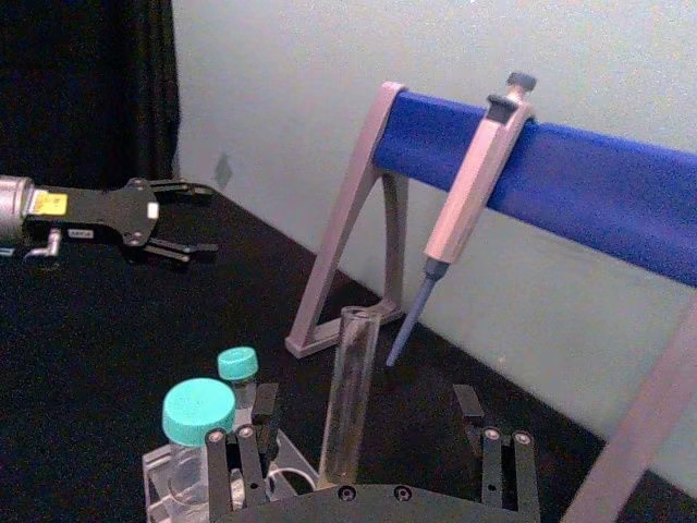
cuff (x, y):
not in this picture
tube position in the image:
(349,398)
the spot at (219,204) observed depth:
81.1 cm
